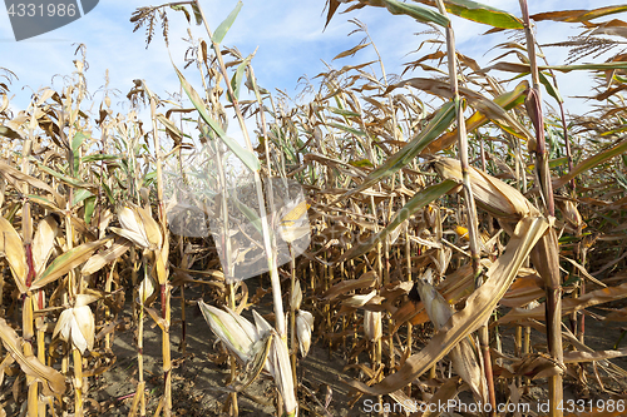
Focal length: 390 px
Estimate the camera's range to the corn husk located at (460, 350). Use millimeters.
=> It's roughly 738 mm from the lens.
Tell me the distance from the viewpoint to the green leaf located at (403, 216). Use millimeters.
=> Estimated at 736 mm.
point (517, 254) further than 1000 mm from cam
(yes/no)
=> no
Tell me the distance from the viewpoint to the dried corn leaf located at (470, 309). Use millimeters.
=> Around 683 mm.
depth of point (499, 284)
Use millimeters.
=> Looks like 681 mm.
